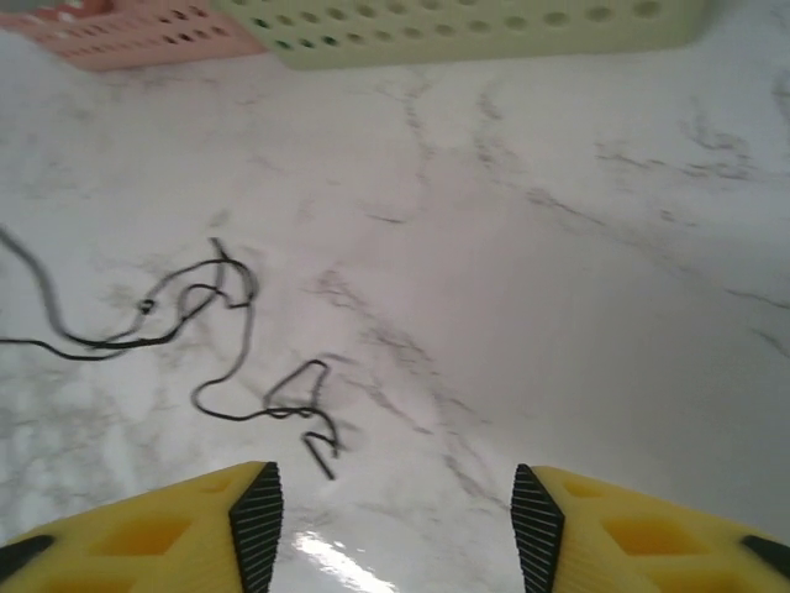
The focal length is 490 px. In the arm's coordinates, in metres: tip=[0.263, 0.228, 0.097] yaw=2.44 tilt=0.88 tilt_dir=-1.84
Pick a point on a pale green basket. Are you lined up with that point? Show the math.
Pale green basket: at (314, 33)
Where the gripper would land if lowered vertically: (510, 477)
Error right in the picture ≈ -0.067 m
Error up in the picture ≈ 0.189 m
Picture right, in the arm's axes = (cos(yaw), sin(yaw)) = (cos(2.44), sin(2.44)) = (-0.764, 0.645)
Picture up, in the arm's axes = (-sin(yaw), cos(yaw)) = (-0.645, -0.764)
Move = error right * picture right + error up * picture up = -0.067 * (-0.764, 0.645) + 0.189 * (-0.645, -0.764) = (-0.071, -0.188) m
Goal = tip + move = (0.263, 0.228) + (-0.071, -0.188) = (0.192, 0.040) m
Distance to move = sqrt((-0.071)^2 + (-0.188)^2) = 0.201 m
Lined up (within 0.02 m)? 0.201 >= 0.02, so no
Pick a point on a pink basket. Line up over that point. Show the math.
Pink basket: at (146, 31)
Where the gripper would land if lowered vertically: (510, 477)
Error right in the picture ≈ -0.184 m
Error up in the picture ≈ 0.241 m
Picture right, in the arm's axes = (cos(yaw), sin(yaw)) = (cos(2.44), sin(2.44)) = (-0.764, 0.645)
Picture up, in the arm's axes = (-sin(yaw), cos(yaw)) = (-0.645, -0.764)
Move = error right * picture right + error up * picture up = -0.184 * (-0.764, 0.645) + 0.241 * (-0.645, -0.764) = (-0.015, -0.303) m
Goal = tip + move = (0.263, 0.228) + (-0.015, -0.303) = (0.248, -0.075) m
Distance to move = sqrt((-0.015)^2 + (-0.303)^2) = 0.303 m
Already lined up (within 0.02 m)? 0.303 >= 0.02, so no
